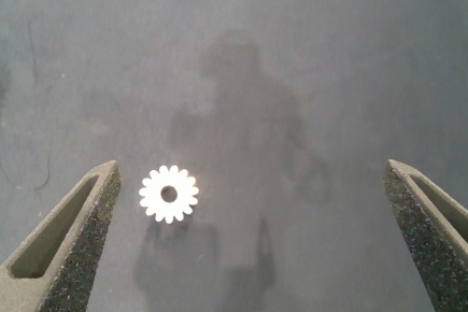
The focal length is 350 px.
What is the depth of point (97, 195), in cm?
10.6
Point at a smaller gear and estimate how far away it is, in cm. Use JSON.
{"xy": [169, 190], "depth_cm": 31.3}
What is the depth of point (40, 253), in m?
0.09
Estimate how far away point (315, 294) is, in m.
0.34
